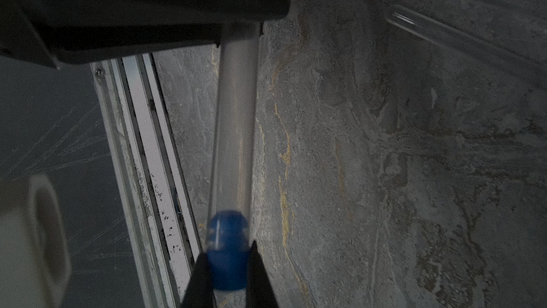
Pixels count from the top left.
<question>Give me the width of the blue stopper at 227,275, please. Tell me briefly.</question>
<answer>My estimate is 14 millimeters.</answer>
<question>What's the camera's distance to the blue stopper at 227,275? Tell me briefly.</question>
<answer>Around 86 millimeters.</answer>
